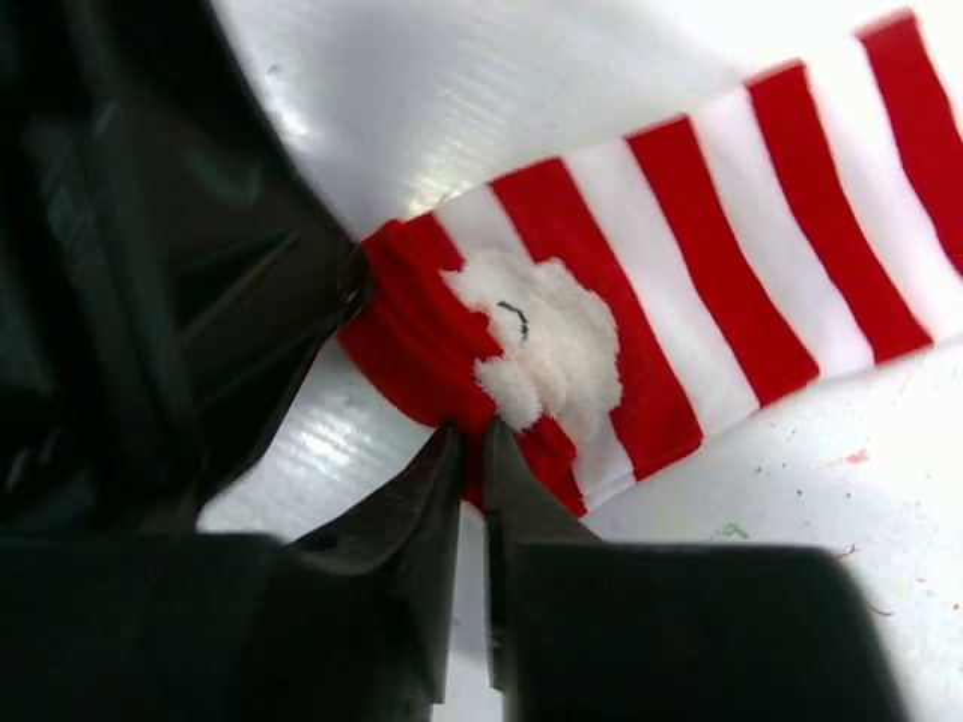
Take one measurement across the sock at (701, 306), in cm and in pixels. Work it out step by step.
Real size ≈ 7.3 cm
Edges: (631, 136), (746, 415)
Size in pixels = √((746 - 631)² + (415 - 136)²) = 302 px
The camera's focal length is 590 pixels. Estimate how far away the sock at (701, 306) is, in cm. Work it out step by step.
Distance from the camera = focal length × real size / size in pixels = 590 × 7.3 / 302 = 14.3 cm
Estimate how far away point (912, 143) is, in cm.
14.0
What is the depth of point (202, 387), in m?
0.085
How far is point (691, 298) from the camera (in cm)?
14.3
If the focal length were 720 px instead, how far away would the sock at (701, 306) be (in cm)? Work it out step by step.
Distance from the camera = focal length × real size / size in pixels = 720 × 7.3 / 302 = 17.4 cm
